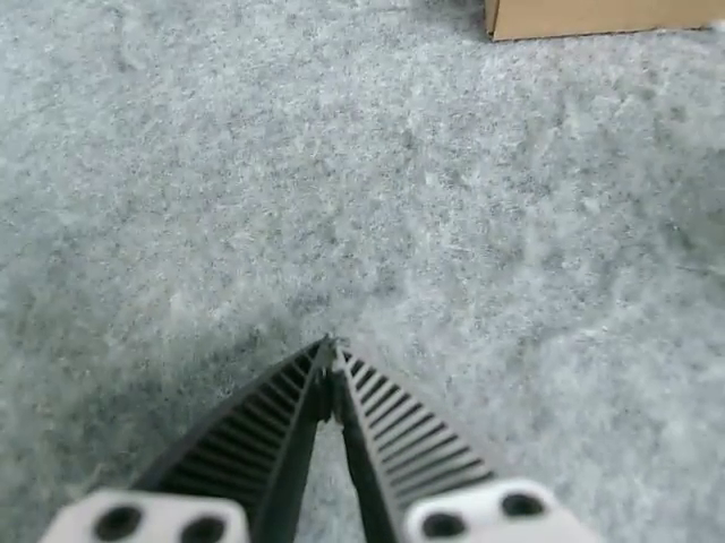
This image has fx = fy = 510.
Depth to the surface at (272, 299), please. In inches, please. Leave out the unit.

6.9

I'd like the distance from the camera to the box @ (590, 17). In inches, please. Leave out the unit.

8.0

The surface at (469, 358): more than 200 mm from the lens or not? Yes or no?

no

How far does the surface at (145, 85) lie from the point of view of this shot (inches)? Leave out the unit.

8.8

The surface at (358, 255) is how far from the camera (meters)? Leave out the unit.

0.179

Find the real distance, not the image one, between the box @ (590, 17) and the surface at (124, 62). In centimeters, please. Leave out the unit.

19.9

